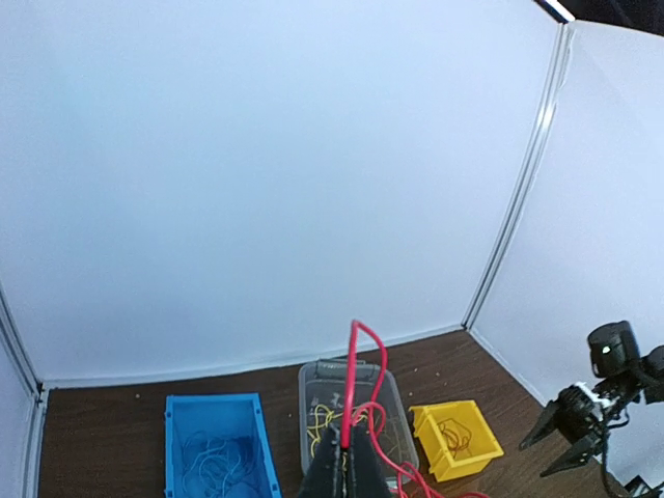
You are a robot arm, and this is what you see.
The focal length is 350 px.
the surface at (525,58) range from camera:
673 mm
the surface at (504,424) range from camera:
690 mm
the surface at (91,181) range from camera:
437 mm
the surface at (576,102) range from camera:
690 mm
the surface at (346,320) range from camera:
823 mm
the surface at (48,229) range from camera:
430 mm
